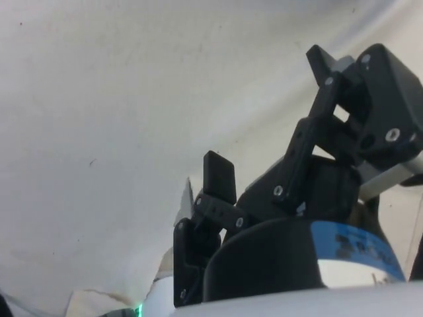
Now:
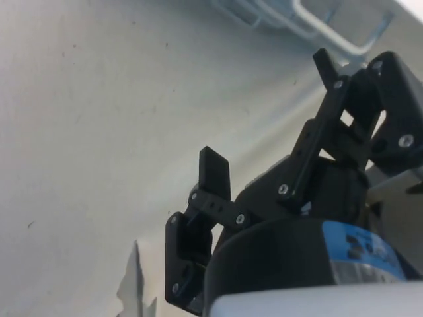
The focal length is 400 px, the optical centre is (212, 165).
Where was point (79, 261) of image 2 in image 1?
[138, 196]
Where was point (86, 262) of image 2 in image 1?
[143, 197]
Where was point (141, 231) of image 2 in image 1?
[193, 169]
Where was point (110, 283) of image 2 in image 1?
[166, 216]
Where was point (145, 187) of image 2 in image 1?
[195, 128]
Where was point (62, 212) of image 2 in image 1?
[119, 151]
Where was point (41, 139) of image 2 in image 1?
[94, 82]
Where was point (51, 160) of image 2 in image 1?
[105, 103]
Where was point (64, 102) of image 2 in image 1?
[112, 45]
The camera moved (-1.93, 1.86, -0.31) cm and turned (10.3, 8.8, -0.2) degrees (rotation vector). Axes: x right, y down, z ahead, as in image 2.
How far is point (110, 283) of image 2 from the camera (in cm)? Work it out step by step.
Match in image 1: (166, 216)
Lens distortion: small
Without the rotation = (166, 216) rotated by (-10.3, -8.8, 0.2) degrees = (98, 294)
Disparity in x = 98 - 110 = -12 px
Pixels from centre = 98 - 212 = -114 px
Depth = (focal length · move right - pixels from centre · move ahead) / disparity = (400 · (-1.93) - (-114) · (-0.31)) / (-12) = (-772 - 35.34) / (-12) = -807.34 / (-12) = 67.3 cm
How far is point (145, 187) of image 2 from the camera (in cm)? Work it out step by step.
Match in image 1: (195, 128)
Lens distortion: small
Without the rotation = (195, 128) rotated by (-10.3, -8.8, 0.2) degrees = (132, 200)
Disparity in x = 132 - 145 = -13 px
Pixels from centre = 132 - 212 = -80 px
Depth = (focal length · move right - pixels from centre · move ahead) / disparity = (400 · (-1.93) - (-80) · (-0.31)) / (-13) = (-772 - 24.8) / (-13) = -796.8 / (-13) = 61.3 cm
